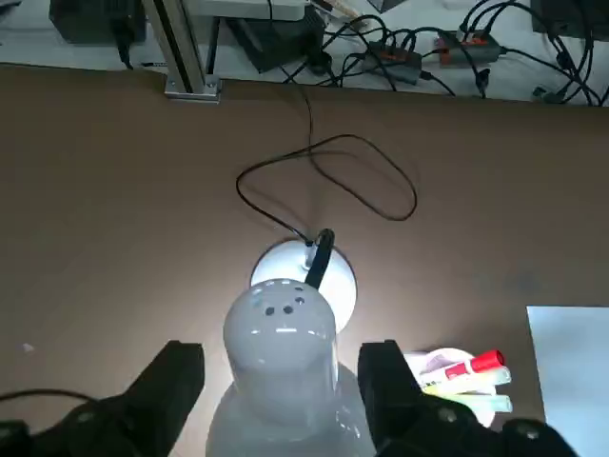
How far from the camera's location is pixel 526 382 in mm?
476

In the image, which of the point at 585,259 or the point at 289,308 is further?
the point at 585,259

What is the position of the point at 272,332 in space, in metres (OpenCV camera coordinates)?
(-0.014, 0.040, 0.148)

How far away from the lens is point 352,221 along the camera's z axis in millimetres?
525

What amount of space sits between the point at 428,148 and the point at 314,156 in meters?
0.180

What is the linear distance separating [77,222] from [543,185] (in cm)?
68.5

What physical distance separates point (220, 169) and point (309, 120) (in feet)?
0.520

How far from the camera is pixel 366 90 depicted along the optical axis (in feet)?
1.955

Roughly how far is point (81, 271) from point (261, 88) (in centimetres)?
37.2

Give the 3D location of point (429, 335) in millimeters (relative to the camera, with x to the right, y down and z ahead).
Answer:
(161, 136, 485)

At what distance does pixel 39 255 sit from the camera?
478 mm

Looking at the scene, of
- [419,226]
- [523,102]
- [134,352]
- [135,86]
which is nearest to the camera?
[134,352]

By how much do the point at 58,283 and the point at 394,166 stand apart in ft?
1.602

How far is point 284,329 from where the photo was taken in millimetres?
149

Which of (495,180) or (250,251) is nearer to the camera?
(250,251)

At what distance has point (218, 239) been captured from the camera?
1.647 ft

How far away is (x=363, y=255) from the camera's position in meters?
0.511

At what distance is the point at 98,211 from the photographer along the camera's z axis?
50.1 centimetres

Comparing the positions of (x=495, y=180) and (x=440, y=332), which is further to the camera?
(x=495, y=180)

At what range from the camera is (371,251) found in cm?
51.3

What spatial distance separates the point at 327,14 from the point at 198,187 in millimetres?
389

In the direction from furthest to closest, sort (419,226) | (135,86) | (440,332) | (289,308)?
1. (135,86)
2. (419,226)
3. (440,332)
4. (289,308)

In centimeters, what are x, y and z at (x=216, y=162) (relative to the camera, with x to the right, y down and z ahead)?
(-13.3, -10.2, 53.7)
